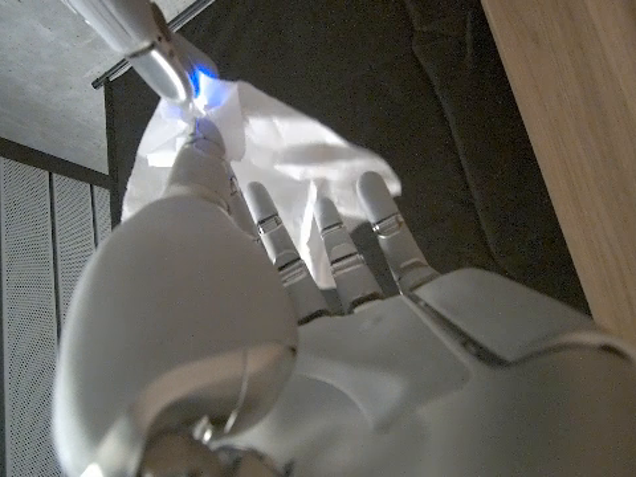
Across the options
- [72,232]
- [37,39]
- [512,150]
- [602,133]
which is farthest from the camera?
[72,232]

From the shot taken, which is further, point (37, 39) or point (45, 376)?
point (45, 376)

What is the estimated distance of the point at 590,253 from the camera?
1.317 ft

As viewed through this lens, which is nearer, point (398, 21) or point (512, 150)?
point (512, 150)

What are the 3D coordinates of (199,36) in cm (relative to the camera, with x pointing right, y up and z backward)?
(-29.1, 45.0, -69.1)

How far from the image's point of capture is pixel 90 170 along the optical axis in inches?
56.41

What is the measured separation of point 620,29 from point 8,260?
1.63 m

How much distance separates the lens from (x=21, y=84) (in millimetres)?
902

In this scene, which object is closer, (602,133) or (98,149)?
(602,133)

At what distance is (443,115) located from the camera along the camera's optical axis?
52.0cm

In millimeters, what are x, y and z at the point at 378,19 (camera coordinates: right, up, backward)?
(105, 371, -574)

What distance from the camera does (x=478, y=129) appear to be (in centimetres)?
50.5

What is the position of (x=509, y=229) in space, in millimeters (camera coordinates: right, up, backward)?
(276, 11, -481)

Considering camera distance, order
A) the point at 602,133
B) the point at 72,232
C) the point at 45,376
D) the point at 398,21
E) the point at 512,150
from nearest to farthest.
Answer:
the point at 602,133 < the point at 512,150 < the point at 398,21 < the point at 45,376 < the point at 72,232

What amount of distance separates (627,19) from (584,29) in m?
0.05

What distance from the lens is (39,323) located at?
1.01m

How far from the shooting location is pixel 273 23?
0.64 meters

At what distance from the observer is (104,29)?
9.5cm

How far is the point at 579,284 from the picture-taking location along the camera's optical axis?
1.443 ft

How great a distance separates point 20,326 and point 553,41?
1.57 meters

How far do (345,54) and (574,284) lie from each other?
1.635 ft

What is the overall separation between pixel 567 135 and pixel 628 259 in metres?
0.14

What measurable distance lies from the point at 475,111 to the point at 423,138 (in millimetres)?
79
